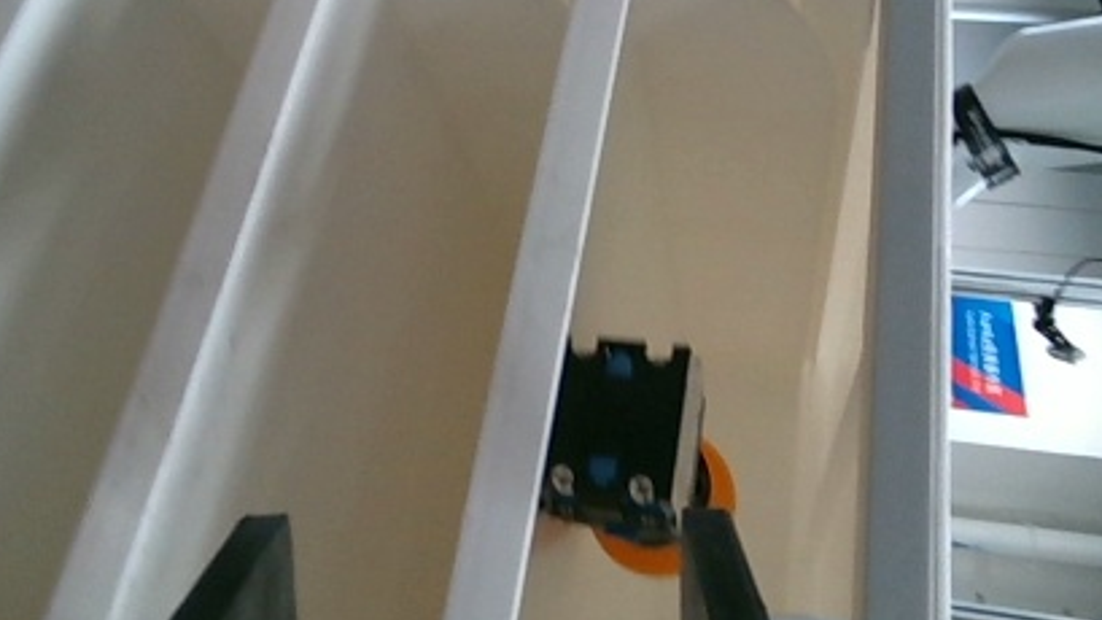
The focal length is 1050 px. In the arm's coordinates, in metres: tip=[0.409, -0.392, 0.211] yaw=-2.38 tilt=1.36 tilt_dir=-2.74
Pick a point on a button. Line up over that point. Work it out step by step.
Button: pixel (621, 440)
Where the gripper would land: (111, 499)
Gap right in the image ≈ 0.048 m
Gap up in the image ≈ -0.012 m (as if seen from straight overhead; perspective puts the point's pixel above the landing spot)
Image right, in the arm's axes = (cos(yaw), sin(yaw)) = (cos(-2.38), sin(-2.38)) = (-0.724, -0.690)
Image up, in the arm's axes = (-sin(yaw), cos(yaw)) = (0.690, -0.724)
Move = gap right · image right + gap up · image up = 0.048 · (-0.724, -0.690) + (-0.012) · (0.690, -0.724) = (-0.043, -0.024) m
Target = tip + move = (0.409, -0.392) + (-0.043, -0.024) = (0.366, -0.416) m
Length of the move = √((-0.043)² + (-0.024)²) = 0.049 m
Lined up before the move (within 0.02 m)? 0.049 ≥ 0.02, so no
